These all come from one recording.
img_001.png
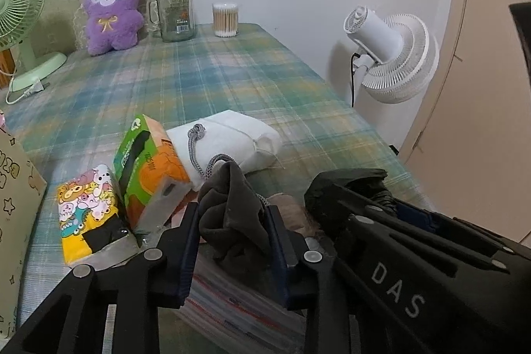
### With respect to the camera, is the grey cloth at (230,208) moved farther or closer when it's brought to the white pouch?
farther

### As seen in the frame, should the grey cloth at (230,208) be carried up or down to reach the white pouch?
up

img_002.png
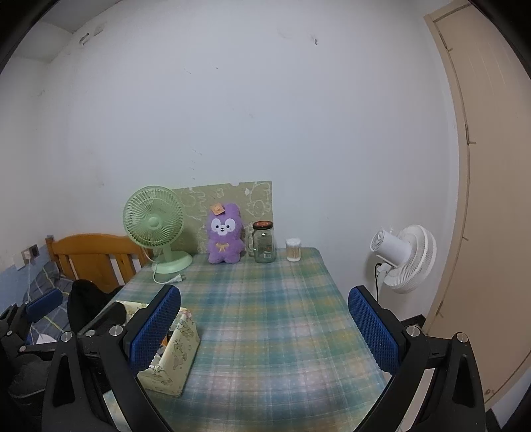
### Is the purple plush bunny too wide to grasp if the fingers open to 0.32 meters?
no

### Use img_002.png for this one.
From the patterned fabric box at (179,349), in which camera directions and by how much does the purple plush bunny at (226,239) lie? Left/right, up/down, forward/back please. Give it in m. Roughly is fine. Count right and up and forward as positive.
[0.01, 0.17, 0.44]

